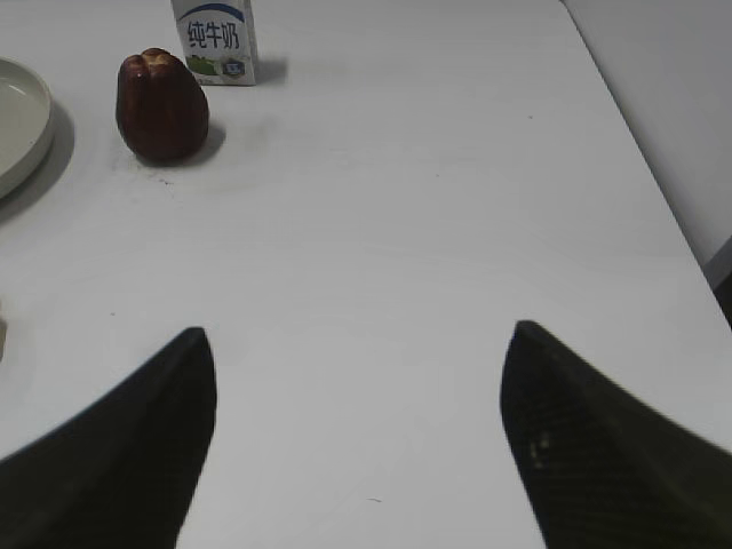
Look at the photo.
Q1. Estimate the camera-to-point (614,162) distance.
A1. 44.8 cm

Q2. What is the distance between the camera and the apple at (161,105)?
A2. 43.1 cm

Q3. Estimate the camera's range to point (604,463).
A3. 7.8 cm

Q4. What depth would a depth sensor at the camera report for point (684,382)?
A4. 33.4 cm

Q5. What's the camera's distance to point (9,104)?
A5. 47.7 cm

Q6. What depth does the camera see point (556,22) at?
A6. 58.2 cm

